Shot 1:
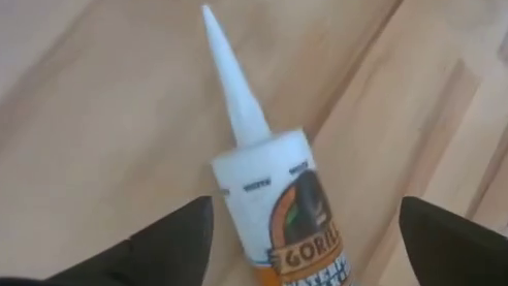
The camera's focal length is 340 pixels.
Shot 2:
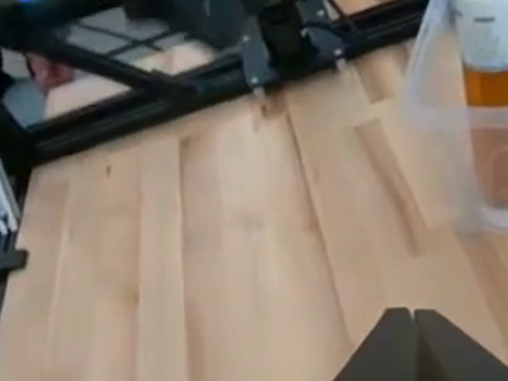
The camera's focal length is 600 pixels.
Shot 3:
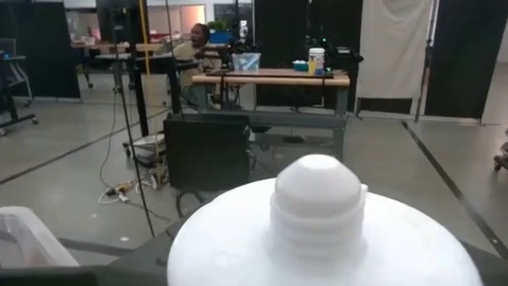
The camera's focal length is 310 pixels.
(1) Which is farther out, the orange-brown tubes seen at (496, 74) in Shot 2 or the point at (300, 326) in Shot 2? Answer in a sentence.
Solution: Given the orange-brown tubes seen at (496, 74) in Shot 2 and the point at (300, 326) in Shot 2, the farther one from the lens is the point at (300, 326) in Shot 2.
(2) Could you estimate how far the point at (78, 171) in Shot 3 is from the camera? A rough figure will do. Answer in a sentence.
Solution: Measured from the camera, the point at (78, 171) in Shot 3 is 282 cm away.
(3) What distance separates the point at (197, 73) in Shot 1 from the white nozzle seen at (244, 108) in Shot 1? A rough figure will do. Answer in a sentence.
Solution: The distance from the point at (197, 73) in Shot 1 to the white nozzle seen at (244, 108) in Shot 1 is 4 cm.
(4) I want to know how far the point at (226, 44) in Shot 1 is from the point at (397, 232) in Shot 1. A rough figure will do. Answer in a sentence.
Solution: As the crow flies, the point at (226, 44) in Shot 1 to the point at (397, 232) in Shot 1 is 17 cm.
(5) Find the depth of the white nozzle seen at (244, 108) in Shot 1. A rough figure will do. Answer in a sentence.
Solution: From where the picture was taken, the white nozzle seen at (244, 108) in Shot 1 is about 16 cm away.
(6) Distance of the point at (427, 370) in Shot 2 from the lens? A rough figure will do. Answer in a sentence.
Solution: The point at (427, 370) in Shot 2 is at a depth of 8 cm.
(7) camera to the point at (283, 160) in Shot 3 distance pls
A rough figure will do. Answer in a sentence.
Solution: Seen from the camera, the point at (283, 160) in Shot 3 lies at a depth of 291 cm.
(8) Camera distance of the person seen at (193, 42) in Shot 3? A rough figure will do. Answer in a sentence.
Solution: The person seen at (193, 42) in Shot 3 has a depth from the camera of 338 cm.
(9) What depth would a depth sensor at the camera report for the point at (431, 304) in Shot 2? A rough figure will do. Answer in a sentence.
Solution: Measured from the camera, the point at (431, 304) in Shot 2 is 46 cm away.
